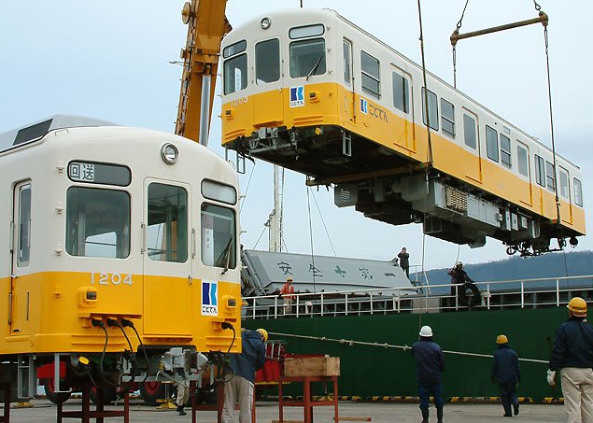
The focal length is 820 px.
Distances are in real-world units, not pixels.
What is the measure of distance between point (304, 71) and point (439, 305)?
836 cm

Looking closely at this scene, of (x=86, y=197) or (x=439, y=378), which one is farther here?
(x=439, y=378)

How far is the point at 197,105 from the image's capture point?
80.3ft

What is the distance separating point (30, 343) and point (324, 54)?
9.16 m

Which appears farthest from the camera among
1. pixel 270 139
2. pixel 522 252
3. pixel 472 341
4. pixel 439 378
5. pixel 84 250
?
pixel 522 252

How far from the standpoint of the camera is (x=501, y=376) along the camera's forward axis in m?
15.3

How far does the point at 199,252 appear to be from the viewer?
9603 millimetres

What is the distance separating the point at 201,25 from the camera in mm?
23642

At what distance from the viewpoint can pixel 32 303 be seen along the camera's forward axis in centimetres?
859

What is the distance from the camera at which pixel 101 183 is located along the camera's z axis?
8.91 m

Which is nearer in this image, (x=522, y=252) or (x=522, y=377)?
(x=522, y=377)

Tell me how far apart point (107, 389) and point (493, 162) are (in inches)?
501

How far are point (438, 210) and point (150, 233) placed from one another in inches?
454

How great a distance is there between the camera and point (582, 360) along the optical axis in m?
9.44

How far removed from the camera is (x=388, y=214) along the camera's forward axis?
2093 centimetres

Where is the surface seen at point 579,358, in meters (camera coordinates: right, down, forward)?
(3.26, 1.69, 9.46)

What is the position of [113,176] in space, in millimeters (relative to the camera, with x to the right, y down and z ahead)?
(-2011, -390, 9021)

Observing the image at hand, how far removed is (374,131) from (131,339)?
9133 mm

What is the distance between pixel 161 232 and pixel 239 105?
306 inches

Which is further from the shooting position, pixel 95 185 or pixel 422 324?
pixel 422 324

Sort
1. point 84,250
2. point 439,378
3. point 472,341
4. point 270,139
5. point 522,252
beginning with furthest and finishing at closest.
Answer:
point 522,252 → point 472,341 → point 270,139 → point 439,378 → point 84,250

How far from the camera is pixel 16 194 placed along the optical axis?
9.16m

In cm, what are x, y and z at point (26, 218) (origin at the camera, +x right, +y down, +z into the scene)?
(-295, 7, 897)
